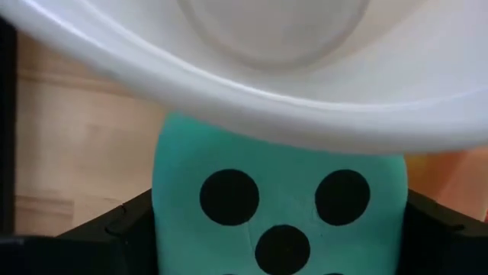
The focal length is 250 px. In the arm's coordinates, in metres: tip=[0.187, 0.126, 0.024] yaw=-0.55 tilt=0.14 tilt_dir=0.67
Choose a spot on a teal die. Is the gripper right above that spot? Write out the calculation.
Teal die: at (280, 210)
Going straight down, the gripper lands at: (268, 182)
Gap right in the image ≈ -0.003 m
Gap up in the image ≈ 0.009 m (as if seen from straight overhead; perspective puts the point's pixel below the landing spot)
Image right, in the arm's axes = (cos(yaw), sin(yaw)) = (cos(-0.55), sin(-0.55)) = (0.853, -0.523)
Image up, in the arm's axes = (-sin(yaw), cos(yaw)) = (0.523, 0.853)
Move = gap right · image right + gap up · image up = -0.003 · (0.853, -0.523) + 0.009 · (0.523, 0.853) = (0.002, 0.009) m
Goal = tip + move = (0.187, 0.126) + (0.002, 0.009) = (0.189, 0.135) m
Length of the move = √(0.002² + 0.009²) = 0.009 m
Lined up (within 0.02 m)? 0.009 < 0.02, so yes
